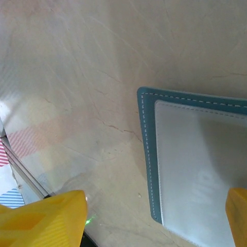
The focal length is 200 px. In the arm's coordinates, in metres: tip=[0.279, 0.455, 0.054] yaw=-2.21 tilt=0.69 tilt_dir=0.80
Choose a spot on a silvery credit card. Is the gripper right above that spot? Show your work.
Silvery credit card: at (211, 174)
Spot straight below the gripper: (183, 175)
Error right in the picture ≈ 0.015 m
Error up in the picture ≈ 0.006 m
Picture right, in the arm's axes = (cos(yaw), sin(yaw)) = (cos(-2.21), sin(-2.21)) = (-0.597, -0.803)
Picture up, in the arm's axes = (-sin(yaw), cos(yaw)) = (0.803, -0.597)
Move = error right × picture right + error up × picture up = 0.015 × (-0.597, -0.803) + 0.006 × (0.803, -0.597) = (-0.004, -0.016) m
Target = tip + move = (0.279, 0.455) + (-0.004, -0.016) = (0.275, 0.439) m
Distance to move = √((-0.004)² + (-0.016)²) = 0.016 m
Lined up (within 0.02 m)? 0.016 < 0.02, so yes
